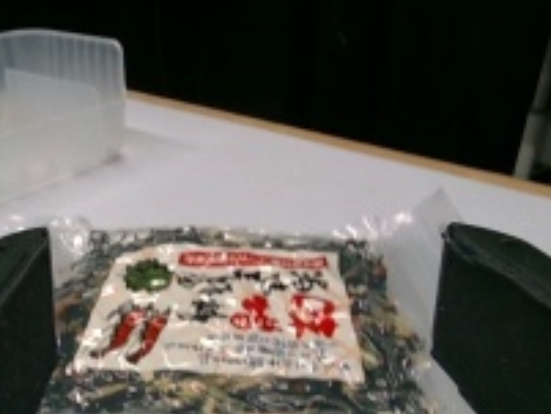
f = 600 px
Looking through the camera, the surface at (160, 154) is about 50 centimeters away.
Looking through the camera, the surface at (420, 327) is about 28 centimeters away.
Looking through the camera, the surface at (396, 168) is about 50 centimeters away.
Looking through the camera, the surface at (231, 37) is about 178 centimeters away.
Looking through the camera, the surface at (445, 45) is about 213 centimeters away.
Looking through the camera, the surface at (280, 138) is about 56 centimeters away.
